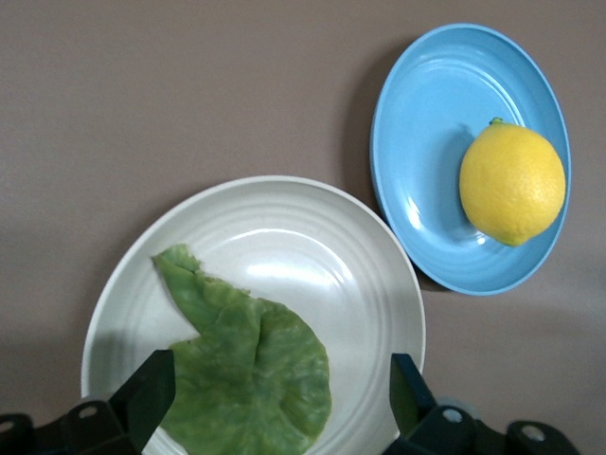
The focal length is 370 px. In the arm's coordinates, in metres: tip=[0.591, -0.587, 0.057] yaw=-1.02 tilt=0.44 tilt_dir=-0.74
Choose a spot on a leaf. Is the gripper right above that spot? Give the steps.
Leaf: at (247, 365)
Going straight down, the gripper lands at: (256, 347)
Offset right in the picture: about -0.006 m
Offset up in the picture: about -0.009 m
Picture right, in the arm's axes = (cos(yaw), sin(yaw)) = (cos(-1.02), sin(-1.02)) = (0.523, -0.852)
Picture up, in the arm's axes = (-sin(yaw), cos(yaw)) = (0.852, 0.523)
Move = offset right * picture right + offset up * picture up = -0.006 * (0.523, -0.852) + (-0.009) * (0.852, 0.523) = (-0.011, 0.000) m
Goal = tip + move = (0.591, -0.587) + (-0.011, 0.000) = (0.580, -0.587) m
Distance to move = sqrt((-0.011)^2 + 0.000^2) = 0.011 m
Lined up (within 0.02 m)? 0.011 < 0.02, so yes
